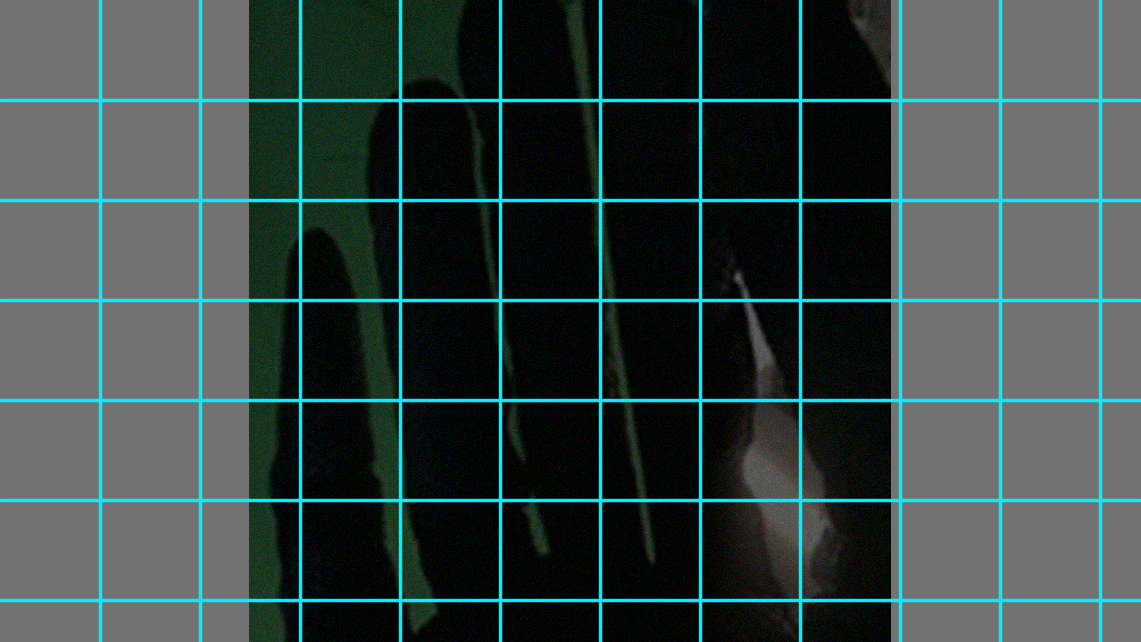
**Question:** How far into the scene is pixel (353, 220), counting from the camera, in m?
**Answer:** 0.841 m.

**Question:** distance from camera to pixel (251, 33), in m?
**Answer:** 0.734 m.

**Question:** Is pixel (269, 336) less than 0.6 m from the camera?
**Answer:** Nope.

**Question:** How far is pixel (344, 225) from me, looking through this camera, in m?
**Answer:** 0.834 m.

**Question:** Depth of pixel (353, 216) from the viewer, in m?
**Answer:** 0.841 m.

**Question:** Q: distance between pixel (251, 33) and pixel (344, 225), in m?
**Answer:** 0.191 m.

